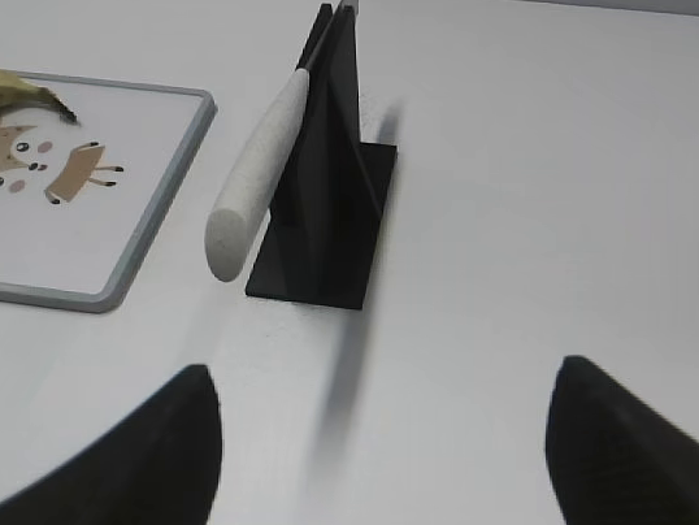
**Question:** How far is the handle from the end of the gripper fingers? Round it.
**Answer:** 17 centimetres

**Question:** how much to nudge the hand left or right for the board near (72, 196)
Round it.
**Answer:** left by 23 centimetres

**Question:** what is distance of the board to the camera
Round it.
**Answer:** 47 centimetres

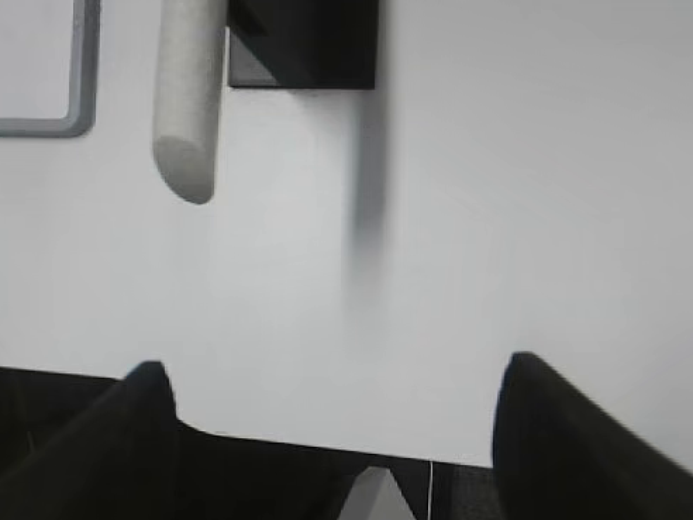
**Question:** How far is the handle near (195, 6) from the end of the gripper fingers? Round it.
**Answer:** 16 centimetres

